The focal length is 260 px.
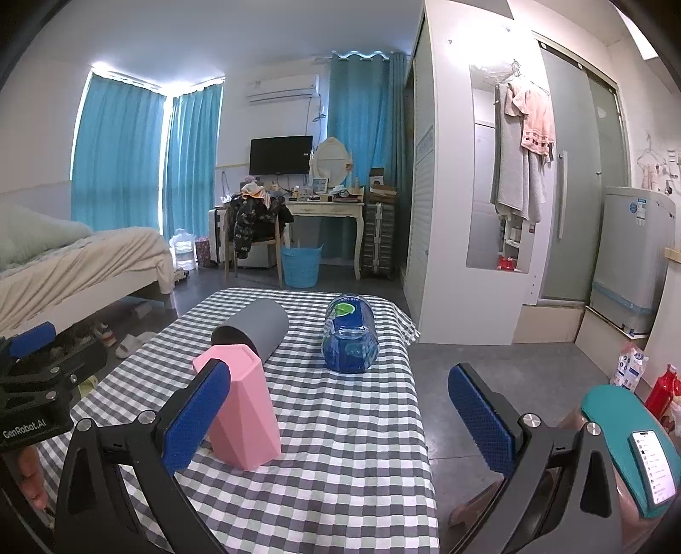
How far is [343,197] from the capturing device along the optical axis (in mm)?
2354

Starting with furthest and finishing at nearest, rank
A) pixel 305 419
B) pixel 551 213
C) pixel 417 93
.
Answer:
1. pixel 417 93
2. pixel 551 213
3. pixel 305 419

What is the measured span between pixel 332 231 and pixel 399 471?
105.77 inches

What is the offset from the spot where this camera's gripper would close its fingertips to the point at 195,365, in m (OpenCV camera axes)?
(-0.105, 0.020, 0.033)

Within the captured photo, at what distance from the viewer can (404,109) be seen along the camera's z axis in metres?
2.209

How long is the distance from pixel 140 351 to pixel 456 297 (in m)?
1.310

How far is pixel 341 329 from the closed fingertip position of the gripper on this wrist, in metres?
0.169

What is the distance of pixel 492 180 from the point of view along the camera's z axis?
1089 millimetres

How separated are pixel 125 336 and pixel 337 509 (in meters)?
1.650

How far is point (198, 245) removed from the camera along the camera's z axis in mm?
2677

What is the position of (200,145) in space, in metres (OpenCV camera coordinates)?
(-1.862, -1.872, 2.780)

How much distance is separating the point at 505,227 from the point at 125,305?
2.575m

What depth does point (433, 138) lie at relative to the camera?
1.119 metres

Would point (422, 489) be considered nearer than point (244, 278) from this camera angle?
Yes

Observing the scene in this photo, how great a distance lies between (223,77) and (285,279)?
2959mm

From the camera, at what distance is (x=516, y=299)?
1.210 metres

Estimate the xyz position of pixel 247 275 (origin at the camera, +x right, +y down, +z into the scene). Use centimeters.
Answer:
(-88.7, -10.9, 241.8)

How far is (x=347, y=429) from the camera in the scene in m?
0.225

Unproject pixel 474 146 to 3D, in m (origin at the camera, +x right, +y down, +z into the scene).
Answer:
(0.643, -0.668, 1.011)

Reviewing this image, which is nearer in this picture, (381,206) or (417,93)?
(417,93)

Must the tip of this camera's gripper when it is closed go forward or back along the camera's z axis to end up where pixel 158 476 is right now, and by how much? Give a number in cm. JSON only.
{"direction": "back", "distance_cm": 8.9}

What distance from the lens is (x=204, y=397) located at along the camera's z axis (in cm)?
8.2

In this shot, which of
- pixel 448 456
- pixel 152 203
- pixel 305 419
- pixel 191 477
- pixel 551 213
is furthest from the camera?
pixel 152 203

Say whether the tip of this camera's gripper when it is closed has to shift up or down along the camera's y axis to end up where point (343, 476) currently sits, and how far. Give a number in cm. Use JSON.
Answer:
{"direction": "down", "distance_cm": 11.7}

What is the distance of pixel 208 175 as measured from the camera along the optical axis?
2897mm

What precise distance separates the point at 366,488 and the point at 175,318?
1.722 m
